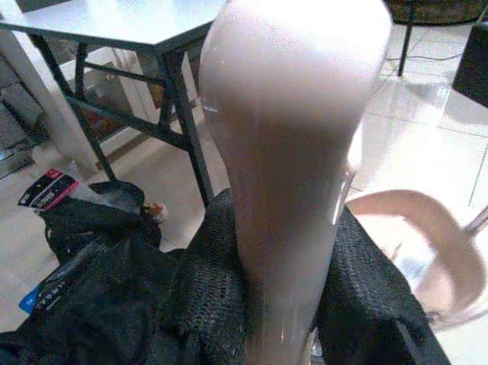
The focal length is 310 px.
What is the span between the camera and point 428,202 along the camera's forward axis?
48.2 cm

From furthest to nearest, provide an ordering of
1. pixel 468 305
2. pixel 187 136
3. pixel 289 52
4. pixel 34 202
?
pixel 34 202
pixel 187 136
pixel 468 305
pixel 289 52

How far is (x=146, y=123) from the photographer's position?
0.756 metres

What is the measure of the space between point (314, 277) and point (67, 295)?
0.909m

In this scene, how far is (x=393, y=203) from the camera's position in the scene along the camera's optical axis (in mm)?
502

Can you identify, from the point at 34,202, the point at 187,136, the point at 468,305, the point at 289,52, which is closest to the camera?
the point at 289,52

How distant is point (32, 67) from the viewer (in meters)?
1.170

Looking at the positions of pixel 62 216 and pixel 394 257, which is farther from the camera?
pixel 62 216

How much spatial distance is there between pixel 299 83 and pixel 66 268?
917 mm

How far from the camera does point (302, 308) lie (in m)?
0.066

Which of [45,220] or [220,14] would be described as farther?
[45,220]

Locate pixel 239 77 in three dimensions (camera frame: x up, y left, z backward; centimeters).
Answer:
(2.3, 0.1, -6.5)

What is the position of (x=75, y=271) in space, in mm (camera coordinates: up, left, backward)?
(-230, 449, -808)

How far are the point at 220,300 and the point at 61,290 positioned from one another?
35.82 inches

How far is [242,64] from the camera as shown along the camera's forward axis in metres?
0.065

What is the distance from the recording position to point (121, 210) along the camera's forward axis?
906 millimetres

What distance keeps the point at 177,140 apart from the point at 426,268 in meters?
0.519

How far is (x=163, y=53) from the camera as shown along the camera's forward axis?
1.605 ft

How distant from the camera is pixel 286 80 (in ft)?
0.206

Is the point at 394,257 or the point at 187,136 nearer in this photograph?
the point at 394,257

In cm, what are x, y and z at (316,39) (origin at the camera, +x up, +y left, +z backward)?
(3.0, -1.4, -6.3)

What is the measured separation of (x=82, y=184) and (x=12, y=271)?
499mm

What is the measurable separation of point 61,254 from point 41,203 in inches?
6.26
